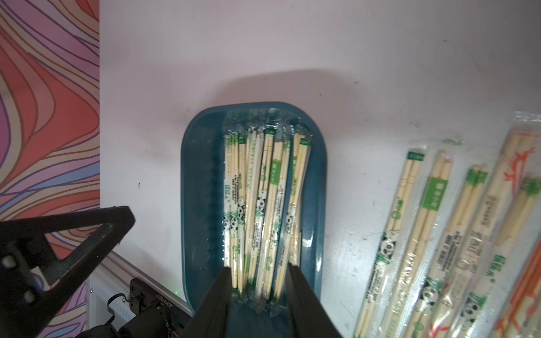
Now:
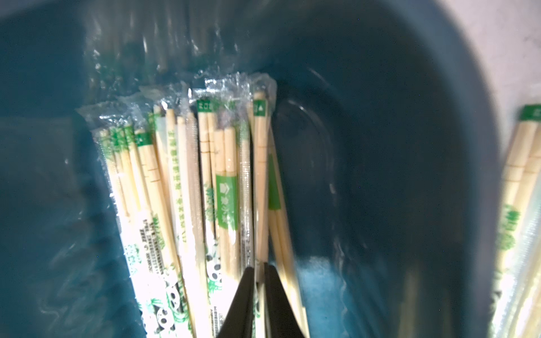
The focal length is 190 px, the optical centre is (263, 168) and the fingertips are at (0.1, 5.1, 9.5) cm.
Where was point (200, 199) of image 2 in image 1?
[259, 170]
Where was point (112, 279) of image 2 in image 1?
[214, 200]
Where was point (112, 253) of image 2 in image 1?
[218, 188]
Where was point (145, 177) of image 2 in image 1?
[239, 156]
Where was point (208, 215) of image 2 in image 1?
[262, 178]
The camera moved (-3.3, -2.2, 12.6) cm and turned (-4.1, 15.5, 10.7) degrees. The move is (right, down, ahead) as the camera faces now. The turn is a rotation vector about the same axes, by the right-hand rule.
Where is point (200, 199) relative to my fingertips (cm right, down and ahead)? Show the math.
Match in image 1: (259, 170)
Lens distortion: small
Corrected for the turn = (259, 170) rotated by (4.1, -15.5, -10.7) degrees = (205, 162)
Parallax in y = 162 - 199 = -37 px
Pixels from centre = 162 - 168 = -6 px
Depth = (focal length · move down - pixels from centre · move ahead) / parallax = (190 · (-2.2) - (-6) · 12.6) / (-37) = (-418 - (-75.6)) / (-37) = -342.4 / (-37) = 9.3 cm
Right of the camera = (x - centre x) · depth / focal length = (200 - 263) · 9.3 / 190 = -3.1 cm
Down from the camera = (y - centre y) · depth / focal length = (199 - 168) · 9.3 / 190 = 1.5 cm
Offset = (right, down, depth) - fingertips = (-3.1, 1.5, 9.3) - (0.1, 5.1, 9.5) = (-3.2, -3.6, -0.2) cm
If I closed now, would that point be between the fingertips? no
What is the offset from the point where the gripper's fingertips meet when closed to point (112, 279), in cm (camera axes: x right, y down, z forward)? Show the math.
Match in image 1: (214, 200)
Lens distortion: small
Corrected for the turn = (214, 200) rotated by (4.1, -15.5, -10.7) degrees = (161, 203)
Parallax in y = 203 - 279 = -76 px
Pixels from centre = 203 - 168 = 35 px
Depth = (focal length · move down - pixels from centre · move ahead) / parallax = (190 · (-2.2) - 35 · 12.6) / (-76) = (-418 - 441) / (-76) = -859 / (-76) = 11.3 cm
Right of the camera ≈ -9.0 cm
Down from the camera ≈ 6.2 cm
Offset = (right, down, depth) - fingertips = (-9.0, 6.2, 11.3) - (0.1, 5.1, 9.5) = (-9.1, 1.1, 1.8) cm
If I closed now, would that point be between the fingertips? no
